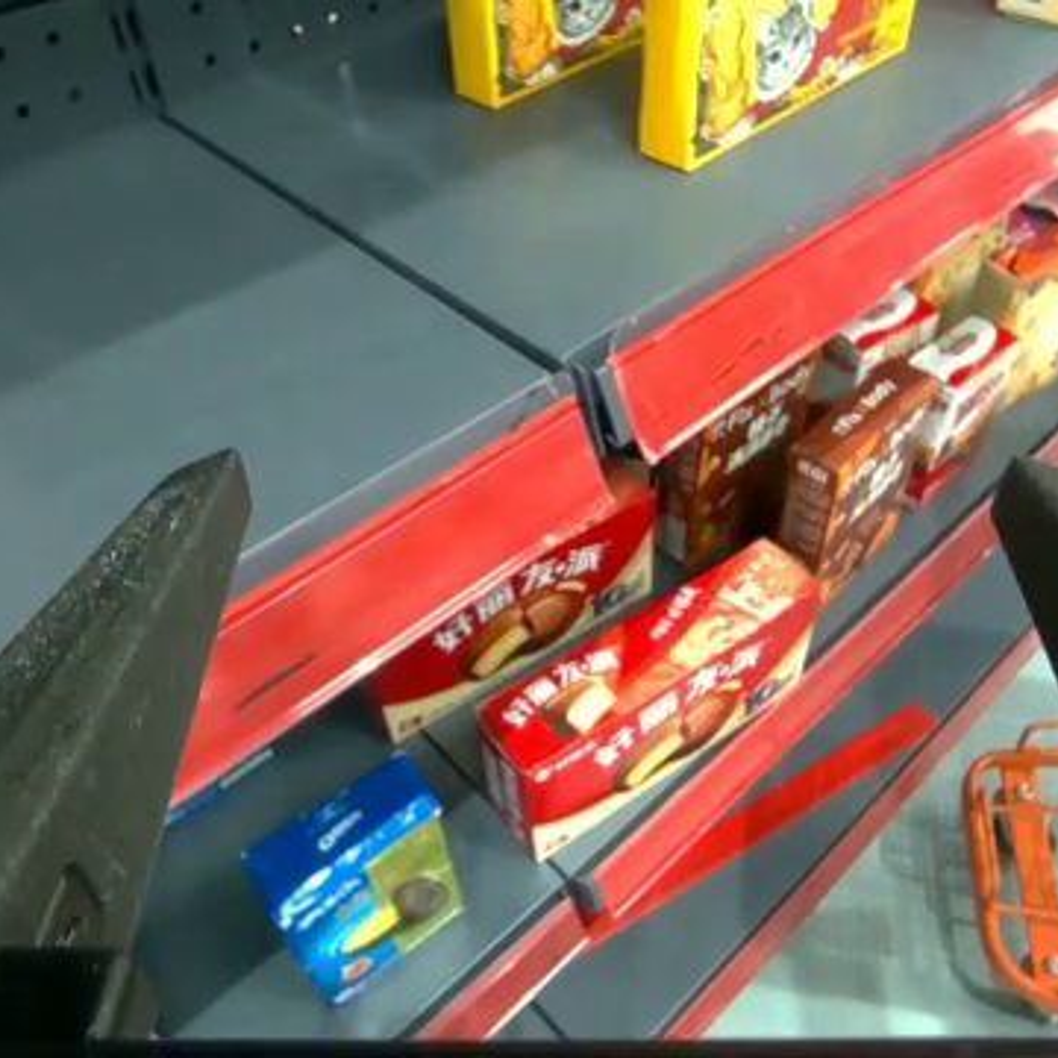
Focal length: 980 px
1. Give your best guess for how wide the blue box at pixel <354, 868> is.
Maybe 91 mm.
